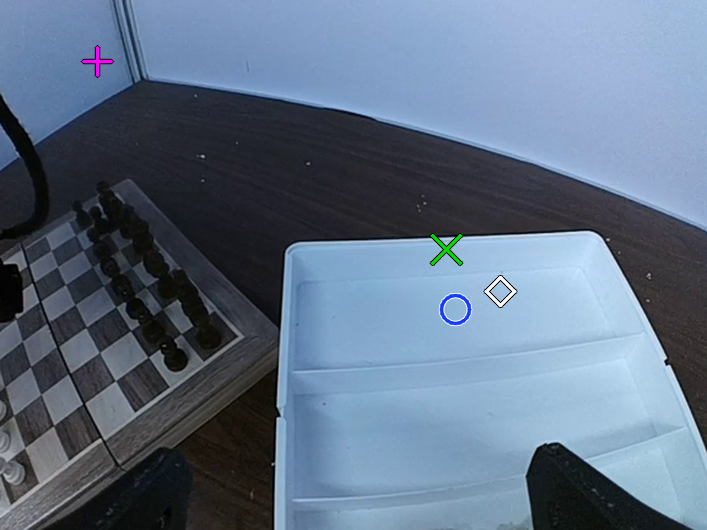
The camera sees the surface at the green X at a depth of 0.323 m.
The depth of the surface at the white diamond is 0.330 m.
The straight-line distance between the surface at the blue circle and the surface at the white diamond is 0.045 m.
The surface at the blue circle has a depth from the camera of 0.318 m.
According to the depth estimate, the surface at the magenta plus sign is 0.642 m from the camera.
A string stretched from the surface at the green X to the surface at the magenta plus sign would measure 0.762 m.
